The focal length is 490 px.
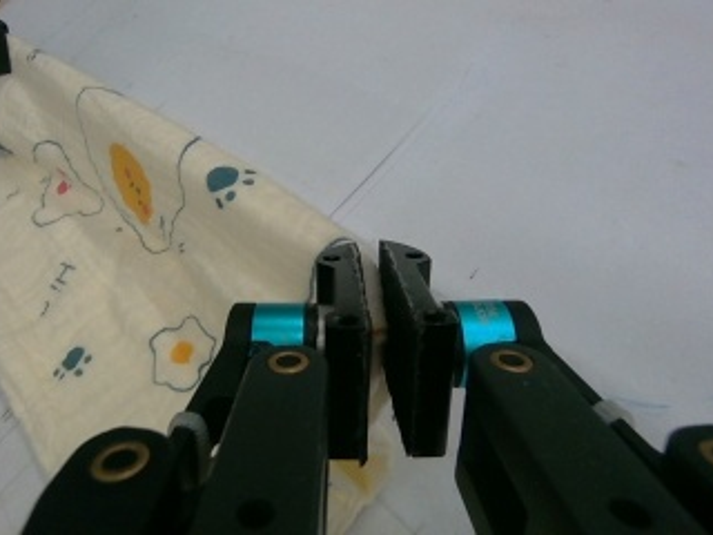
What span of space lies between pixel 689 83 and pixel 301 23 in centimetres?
18.7

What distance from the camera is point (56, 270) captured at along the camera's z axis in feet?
0.703

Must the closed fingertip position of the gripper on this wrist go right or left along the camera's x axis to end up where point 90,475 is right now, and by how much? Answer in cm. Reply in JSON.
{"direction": "left", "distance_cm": 2.9}

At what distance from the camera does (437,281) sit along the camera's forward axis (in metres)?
0.164

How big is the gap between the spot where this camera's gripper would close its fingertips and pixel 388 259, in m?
0.013

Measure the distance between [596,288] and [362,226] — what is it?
8.0cm

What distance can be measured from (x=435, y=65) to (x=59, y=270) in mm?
196

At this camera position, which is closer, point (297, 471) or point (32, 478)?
point (297, 471)

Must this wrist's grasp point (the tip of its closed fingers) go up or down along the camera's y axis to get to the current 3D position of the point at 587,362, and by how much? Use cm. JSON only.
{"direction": "down", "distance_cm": 2.0}

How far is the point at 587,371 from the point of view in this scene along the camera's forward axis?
13.8cm

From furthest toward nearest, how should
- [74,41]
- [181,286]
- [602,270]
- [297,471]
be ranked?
[74,41], [181,286], [602,270], [297,471]

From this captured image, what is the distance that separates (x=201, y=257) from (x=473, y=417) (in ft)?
0.429

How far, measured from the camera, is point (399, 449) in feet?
0.441

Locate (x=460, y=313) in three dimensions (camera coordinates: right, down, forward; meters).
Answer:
(0.018, 0.008, 0.086)

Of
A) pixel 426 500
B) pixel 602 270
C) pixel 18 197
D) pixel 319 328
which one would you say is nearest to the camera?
pixel 319 328

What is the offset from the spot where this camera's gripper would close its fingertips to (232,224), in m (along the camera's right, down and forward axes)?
(-0.042, -0.021, 0.052)

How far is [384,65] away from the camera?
228 mm

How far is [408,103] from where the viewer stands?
0.693 feet

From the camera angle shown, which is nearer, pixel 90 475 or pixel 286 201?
pixel 90 475

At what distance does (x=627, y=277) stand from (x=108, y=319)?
18.7 centimetres

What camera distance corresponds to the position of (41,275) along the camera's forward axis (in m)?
0.215

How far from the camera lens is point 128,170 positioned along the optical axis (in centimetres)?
20.0

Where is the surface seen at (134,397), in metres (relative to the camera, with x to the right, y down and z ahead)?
(-0.080, 0.047, 0.168)

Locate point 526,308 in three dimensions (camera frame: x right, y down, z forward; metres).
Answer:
(0.029, 0.007, 0.087)

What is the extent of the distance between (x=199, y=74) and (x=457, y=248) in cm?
19.2

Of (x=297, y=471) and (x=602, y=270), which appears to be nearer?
(x=297, y=471)

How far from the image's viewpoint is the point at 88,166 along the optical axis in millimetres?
225
